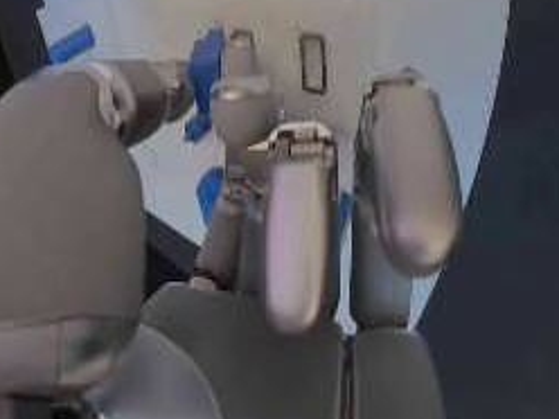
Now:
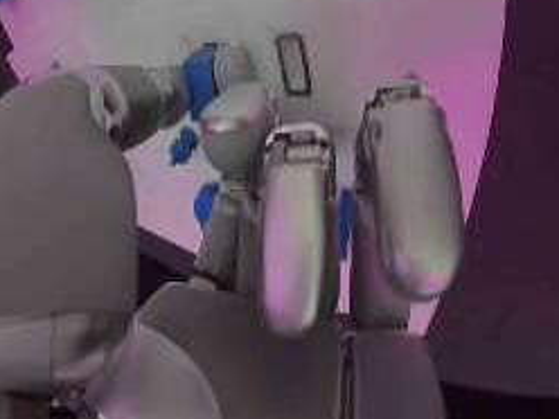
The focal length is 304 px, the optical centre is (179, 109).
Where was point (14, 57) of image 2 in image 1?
[44, 14]
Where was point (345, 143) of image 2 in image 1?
[346, 143]
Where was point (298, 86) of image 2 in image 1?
[314, 84]
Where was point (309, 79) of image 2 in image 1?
[325, 79]
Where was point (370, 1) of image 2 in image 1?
[387, 18]
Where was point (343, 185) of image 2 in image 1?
[344, 188]
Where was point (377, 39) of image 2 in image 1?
[389, 54]
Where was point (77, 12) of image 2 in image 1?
out of view
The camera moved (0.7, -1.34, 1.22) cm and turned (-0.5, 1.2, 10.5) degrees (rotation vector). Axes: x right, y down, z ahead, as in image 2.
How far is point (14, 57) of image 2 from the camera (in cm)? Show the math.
In image 1: (44, 14)
Lens distortion: too large to triangulate
Estimated depth ~ 30.0 cm
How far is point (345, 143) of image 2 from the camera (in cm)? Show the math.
In image 1: (346, 143)
Lens distortion: too large to triangulate
Estimated depth ~ 11.8 cm
